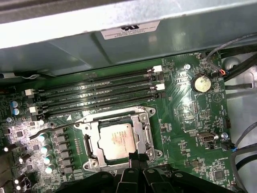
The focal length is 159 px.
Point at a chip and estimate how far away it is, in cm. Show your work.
Location: (115, 140)
Edge pixels: (98, 145), (133, 138)
Size in the image = √((133 − 98)² + (145 − 138)²) = 36 px
Physical size ≈ 4.4 cm
Depth = focal length × physical size / size in the image = 159 × 4.4 / 36 = 19.4 cm
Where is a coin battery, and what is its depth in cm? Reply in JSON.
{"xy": [201, 83], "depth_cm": 19.1}
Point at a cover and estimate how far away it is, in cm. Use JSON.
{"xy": [141, 139], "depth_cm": 19.4}
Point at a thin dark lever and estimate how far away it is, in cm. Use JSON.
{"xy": [56, 129], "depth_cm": 17.8}
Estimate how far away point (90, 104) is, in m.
0.196
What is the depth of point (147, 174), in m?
0.109
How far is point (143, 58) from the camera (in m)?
0.185
